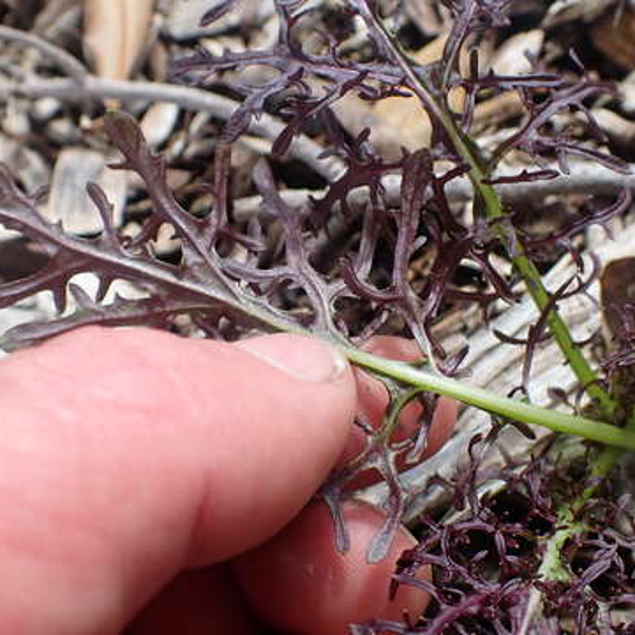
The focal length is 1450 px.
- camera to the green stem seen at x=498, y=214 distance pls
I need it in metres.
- Close to 0.214 m.
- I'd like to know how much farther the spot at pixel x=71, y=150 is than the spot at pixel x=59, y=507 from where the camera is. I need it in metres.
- I'd say 0.122 m.
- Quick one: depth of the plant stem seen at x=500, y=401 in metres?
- Somewhere near 0.207 m.
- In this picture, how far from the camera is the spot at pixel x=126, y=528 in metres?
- The depth is 0.181 m.
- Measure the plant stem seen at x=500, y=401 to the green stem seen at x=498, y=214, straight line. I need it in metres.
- Approximately 0.028 m.
